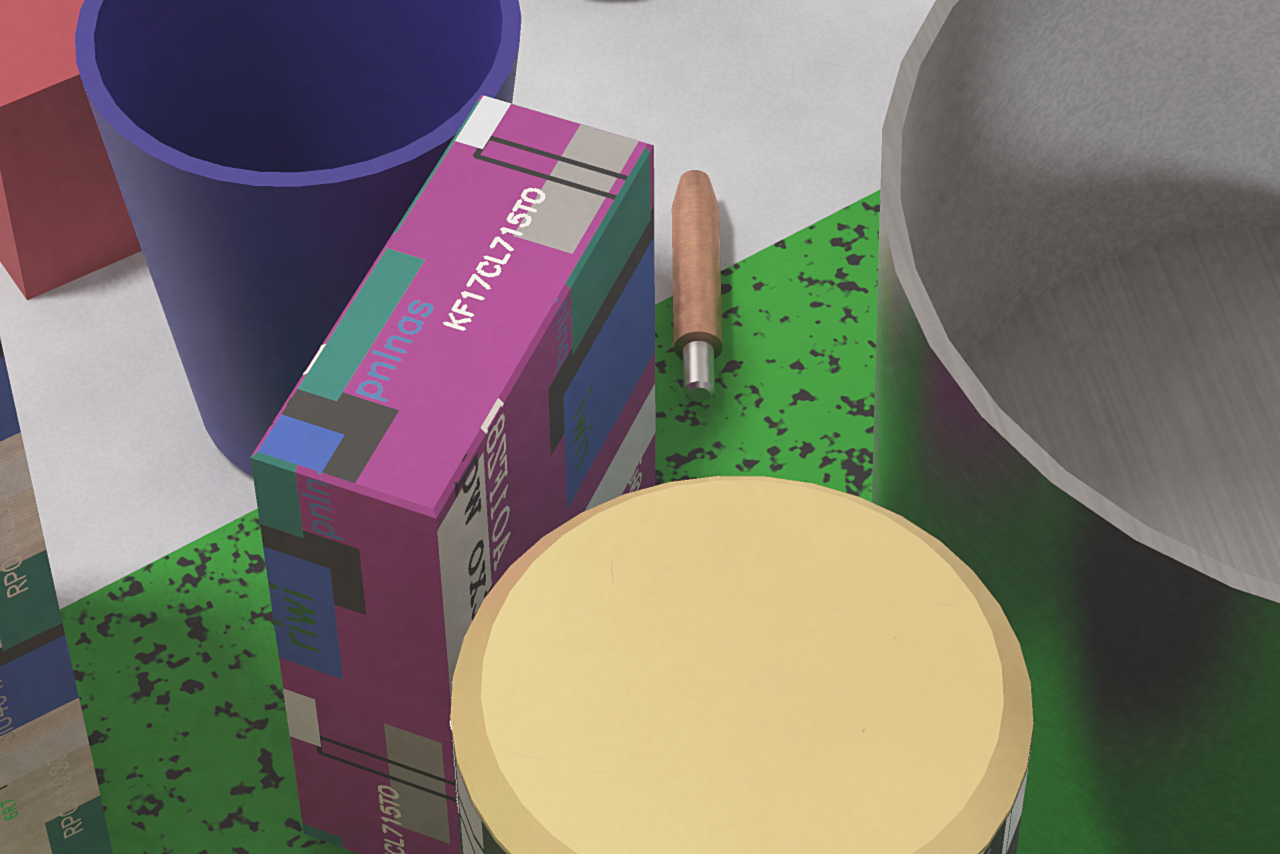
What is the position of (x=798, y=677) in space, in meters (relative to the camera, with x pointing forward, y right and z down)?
(0.442, 0.020, 0.032)

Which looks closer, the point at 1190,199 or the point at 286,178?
the point at 286,178

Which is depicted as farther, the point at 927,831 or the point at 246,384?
the point at 246,384

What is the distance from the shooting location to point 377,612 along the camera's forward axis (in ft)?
1.649

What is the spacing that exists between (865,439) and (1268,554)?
7.3cm

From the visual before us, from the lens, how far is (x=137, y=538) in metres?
0.601

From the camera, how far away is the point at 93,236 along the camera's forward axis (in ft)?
2.082

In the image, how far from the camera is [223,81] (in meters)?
0.594

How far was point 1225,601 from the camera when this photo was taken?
0.473 meters

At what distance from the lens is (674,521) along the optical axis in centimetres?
45.9

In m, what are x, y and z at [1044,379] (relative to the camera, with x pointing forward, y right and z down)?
(0.615, 0.071, -0.008)

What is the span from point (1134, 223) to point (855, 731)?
21.5cm

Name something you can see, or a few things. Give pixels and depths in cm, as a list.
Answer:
- cup (277, 110): 60.3 cm

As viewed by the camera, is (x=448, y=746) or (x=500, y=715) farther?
(x=448, y=746)

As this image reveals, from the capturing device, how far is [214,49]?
23.19 inches

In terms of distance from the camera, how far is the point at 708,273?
62.6cm

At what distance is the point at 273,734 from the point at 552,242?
4.27 inches

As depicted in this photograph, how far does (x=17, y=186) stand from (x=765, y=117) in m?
0.143
